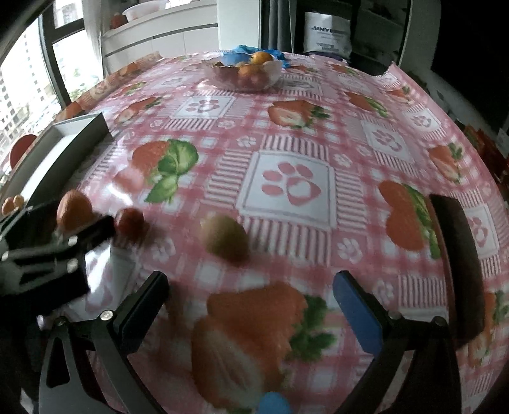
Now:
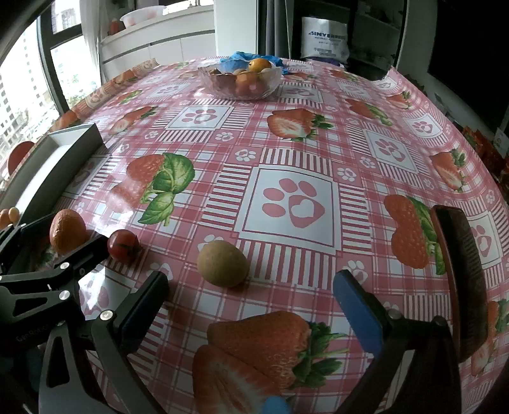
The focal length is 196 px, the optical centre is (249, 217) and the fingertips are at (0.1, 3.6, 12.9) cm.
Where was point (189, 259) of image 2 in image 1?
[192, 233]
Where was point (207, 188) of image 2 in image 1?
[210, 171]
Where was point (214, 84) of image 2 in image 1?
[217, 76]
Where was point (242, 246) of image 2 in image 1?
[242, 222]
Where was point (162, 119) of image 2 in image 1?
[167, 109]
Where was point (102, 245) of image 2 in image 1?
[108, 222]
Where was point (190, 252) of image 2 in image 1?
[193, 227]
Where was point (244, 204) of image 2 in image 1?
[244, 184]
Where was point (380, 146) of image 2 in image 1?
[377, 136]
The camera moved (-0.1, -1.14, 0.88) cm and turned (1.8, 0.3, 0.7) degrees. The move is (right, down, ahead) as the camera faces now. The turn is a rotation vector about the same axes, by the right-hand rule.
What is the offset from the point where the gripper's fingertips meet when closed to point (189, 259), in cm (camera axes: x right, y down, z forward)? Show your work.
Same point in image 1: (192, 233)
Lens distortion: small
With the camera's turn undone = (192, 233) rotated by (-1.8, -0.3, -0.7) degrees = (191, 240)
Shift in y = 240 - 259 = -19 px
Pixels from centre = 240 - 217 = 23 px
Depth = (focal length * move down - pixels from centre * move ahead) / shift = (196 * (-1.14) - 23 * 0.88) / (-19) = (-223.44 - 20.24) / (-19) = -243.68 / (-19) = 12.8 cm
Right of the camera ~ -4.1 cm
Down from the camera ~ 2.8 cm
Offset = (right, down, depth) - fingertips = (-4.1, 2.8, 12.8) - (0.1, 3.6, 12.9) = (-4.2, -0.8, -0.1) cm
Would the fingertips close on that exact spot? maybe
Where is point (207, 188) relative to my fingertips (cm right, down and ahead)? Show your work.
Same point in image 1: (210, 171)
Lens distortion: too large to triangulate
Depth by eye ~ 15.6 cm
Right of the camera ~ -3.5 cm
Down from the camera ~ -2.4 cm
Offset = (right, down, depth) - fingertips = (-3.5, -2.4, 15.6) - (0.1, 3.6, 12.9) = (-3.6, -6.0, 2.7) cm
Would the fingertips close on that exact spot? no
